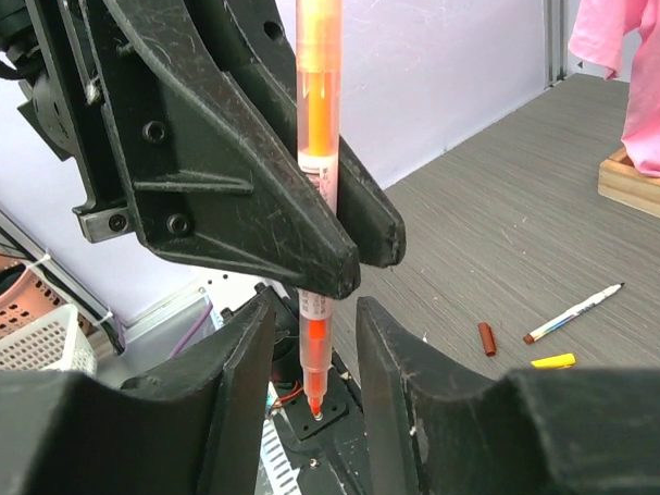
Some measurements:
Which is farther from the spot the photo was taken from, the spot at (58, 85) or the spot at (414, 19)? the spot at (414, 19)
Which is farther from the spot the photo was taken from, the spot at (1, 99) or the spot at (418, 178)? the spot at (418, 178)
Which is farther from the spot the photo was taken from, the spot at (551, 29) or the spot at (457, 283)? the spot at (551, 29)
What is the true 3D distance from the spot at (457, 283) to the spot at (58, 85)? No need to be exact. 53 cm
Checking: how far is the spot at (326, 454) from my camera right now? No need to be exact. 47 cm
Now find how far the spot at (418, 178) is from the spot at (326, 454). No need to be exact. 51 cm
